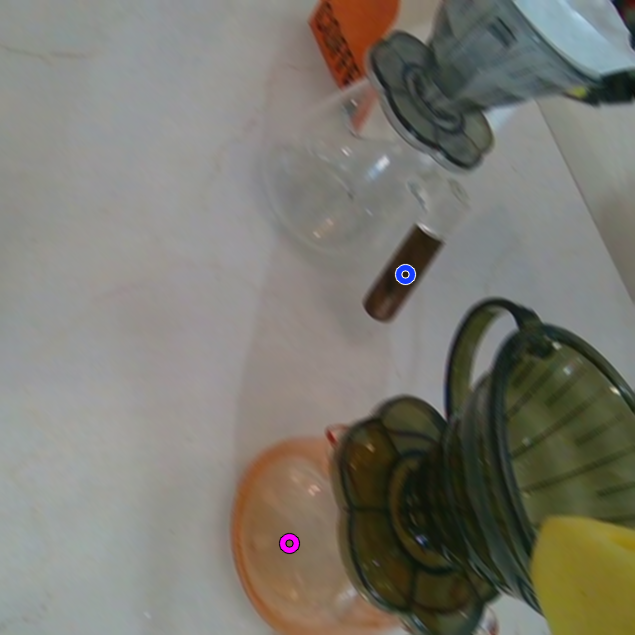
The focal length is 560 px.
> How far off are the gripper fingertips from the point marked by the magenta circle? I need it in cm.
21cm.
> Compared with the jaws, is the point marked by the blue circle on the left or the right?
Right.
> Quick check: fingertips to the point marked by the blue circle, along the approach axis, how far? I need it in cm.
25cm.
